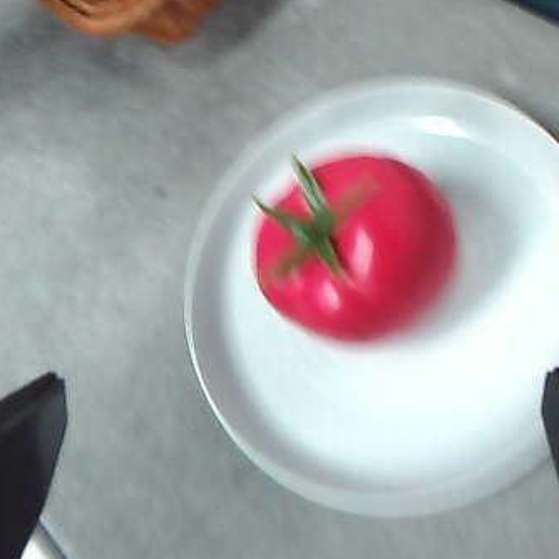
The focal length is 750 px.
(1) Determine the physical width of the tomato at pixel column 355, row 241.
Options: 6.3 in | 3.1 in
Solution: 3.1 in
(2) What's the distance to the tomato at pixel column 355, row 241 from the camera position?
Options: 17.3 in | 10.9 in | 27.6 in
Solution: 10.9 in
